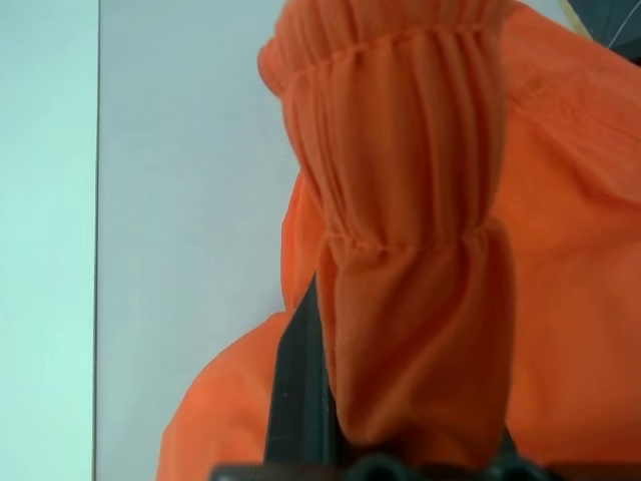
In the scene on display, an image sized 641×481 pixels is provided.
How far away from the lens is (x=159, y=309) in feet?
0.910

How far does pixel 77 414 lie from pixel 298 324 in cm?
28.6

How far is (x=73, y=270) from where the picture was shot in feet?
1.041

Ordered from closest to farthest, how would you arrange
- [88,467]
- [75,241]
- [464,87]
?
1. [464,87]
2. [88,467]
3. [75,241]

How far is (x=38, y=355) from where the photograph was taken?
30.5 centimetres

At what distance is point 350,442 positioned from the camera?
2.40 inches

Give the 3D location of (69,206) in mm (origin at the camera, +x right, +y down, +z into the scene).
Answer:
(-216, -30, 341)

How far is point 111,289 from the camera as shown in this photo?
0.298 meters

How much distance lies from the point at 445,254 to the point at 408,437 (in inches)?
1.16

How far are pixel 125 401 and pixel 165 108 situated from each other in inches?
9.21

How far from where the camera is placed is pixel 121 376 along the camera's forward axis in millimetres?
273

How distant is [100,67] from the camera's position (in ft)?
1.257

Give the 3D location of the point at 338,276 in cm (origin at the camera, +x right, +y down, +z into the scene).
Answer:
(0.3, 0.6, 6.4)

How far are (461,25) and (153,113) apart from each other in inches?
13.20

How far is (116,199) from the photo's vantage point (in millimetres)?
323

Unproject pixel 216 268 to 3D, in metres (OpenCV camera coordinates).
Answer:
(-0.069, 0.018, 0.271)

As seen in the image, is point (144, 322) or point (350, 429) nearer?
point (350, 429)

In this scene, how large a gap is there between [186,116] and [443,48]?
305 millimetres

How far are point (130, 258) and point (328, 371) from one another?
0.277 meters

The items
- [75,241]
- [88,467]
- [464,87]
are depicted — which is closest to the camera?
[464,87]

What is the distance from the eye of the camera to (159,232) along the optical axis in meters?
0.297

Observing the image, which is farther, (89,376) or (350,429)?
(89,376)

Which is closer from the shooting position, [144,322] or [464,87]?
[464,87]
